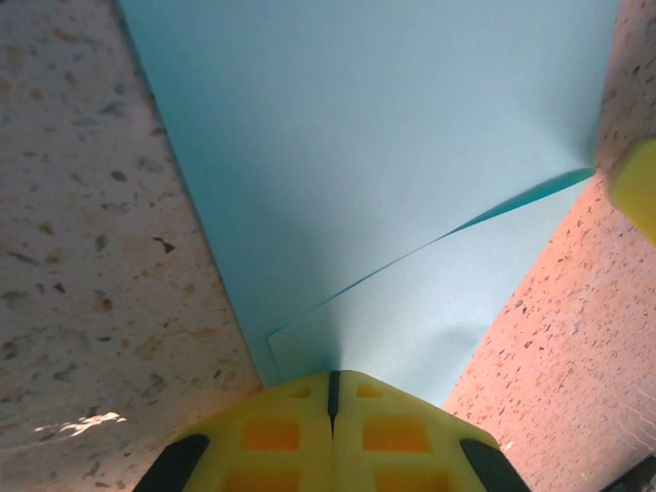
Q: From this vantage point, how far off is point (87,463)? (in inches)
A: approximately 3 inches
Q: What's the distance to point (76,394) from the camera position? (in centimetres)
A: approximately 6 centimetres
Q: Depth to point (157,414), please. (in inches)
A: approximately 3 inches
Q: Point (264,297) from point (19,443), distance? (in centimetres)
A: approximately 4 centimetres
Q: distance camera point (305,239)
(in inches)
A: approximately 3 inches
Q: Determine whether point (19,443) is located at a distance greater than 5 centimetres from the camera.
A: yes
